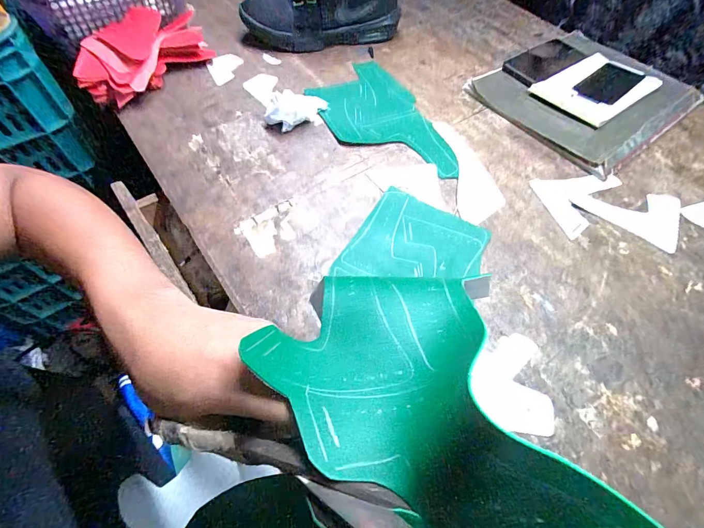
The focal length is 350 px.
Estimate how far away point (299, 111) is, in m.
0.520
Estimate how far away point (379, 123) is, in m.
0.554
